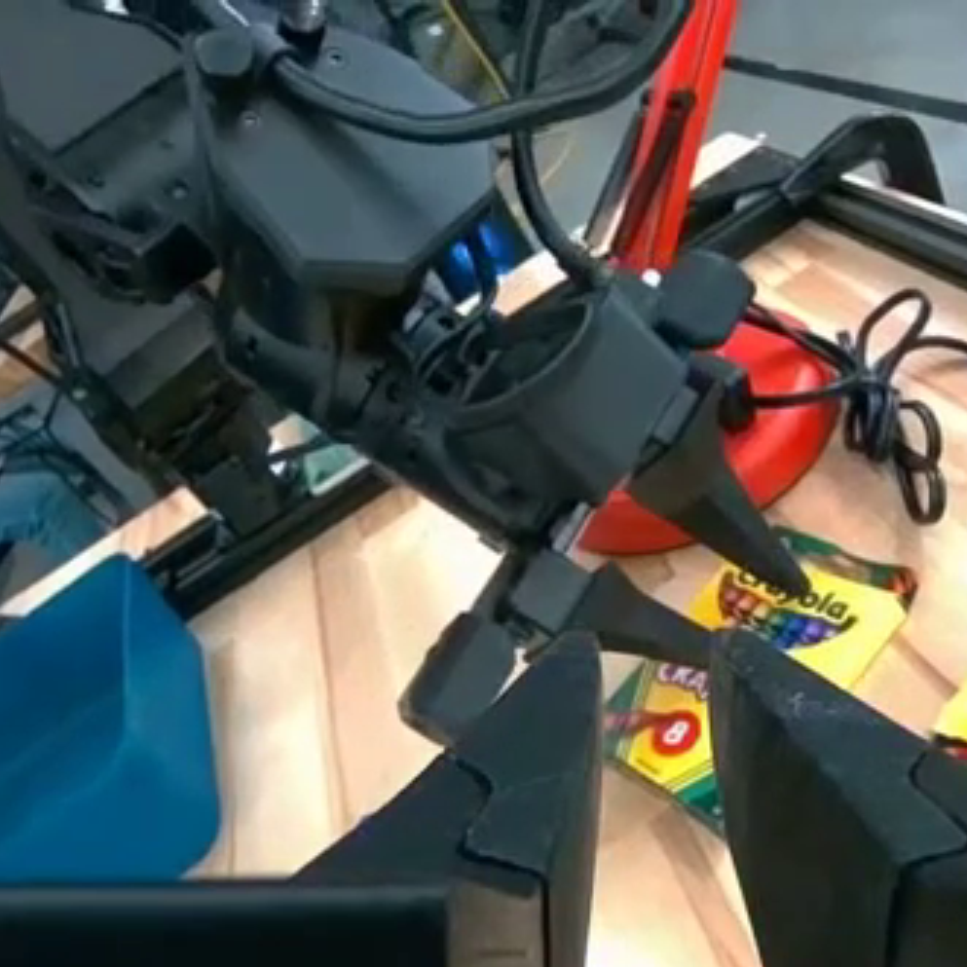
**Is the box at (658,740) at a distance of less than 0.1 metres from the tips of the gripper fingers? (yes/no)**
No

